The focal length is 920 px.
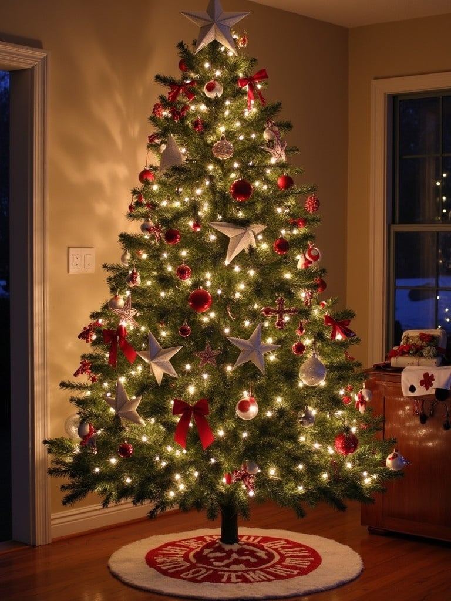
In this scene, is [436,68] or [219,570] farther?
[436,68]

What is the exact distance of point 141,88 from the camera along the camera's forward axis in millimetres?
4652

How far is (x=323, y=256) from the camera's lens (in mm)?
5699

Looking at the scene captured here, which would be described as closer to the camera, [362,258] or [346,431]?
[346,431]

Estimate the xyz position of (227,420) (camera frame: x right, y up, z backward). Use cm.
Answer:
(1, -46, -355)

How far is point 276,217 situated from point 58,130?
1.20 m

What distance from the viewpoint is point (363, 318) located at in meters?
5.81

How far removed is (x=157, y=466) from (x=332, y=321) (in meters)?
0.91

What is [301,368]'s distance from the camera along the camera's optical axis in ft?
11.6

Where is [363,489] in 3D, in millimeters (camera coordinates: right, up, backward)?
(555, -764, -3719)

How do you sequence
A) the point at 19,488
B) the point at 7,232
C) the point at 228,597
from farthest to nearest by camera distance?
the point at 7,232, the point at 19,488, the point at 228,597

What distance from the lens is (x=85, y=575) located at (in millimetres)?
3752

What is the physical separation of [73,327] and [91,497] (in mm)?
843

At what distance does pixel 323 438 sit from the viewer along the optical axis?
3.76m

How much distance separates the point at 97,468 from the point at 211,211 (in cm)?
114

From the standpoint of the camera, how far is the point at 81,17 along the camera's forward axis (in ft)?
14.2

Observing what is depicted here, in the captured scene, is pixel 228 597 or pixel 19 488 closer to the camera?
pixel 228 597

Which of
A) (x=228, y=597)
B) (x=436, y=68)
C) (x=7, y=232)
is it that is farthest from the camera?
(x=7, y=232)

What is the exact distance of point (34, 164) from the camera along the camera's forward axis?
13.6 ft

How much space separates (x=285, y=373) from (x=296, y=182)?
2148 mm

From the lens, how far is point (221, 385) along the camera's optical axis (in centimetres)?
359

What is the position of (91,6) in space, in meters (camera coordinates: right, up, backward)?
(-0.64, 1.40, -4.37)

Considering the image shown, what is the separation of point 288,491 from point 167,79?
5.68 ft
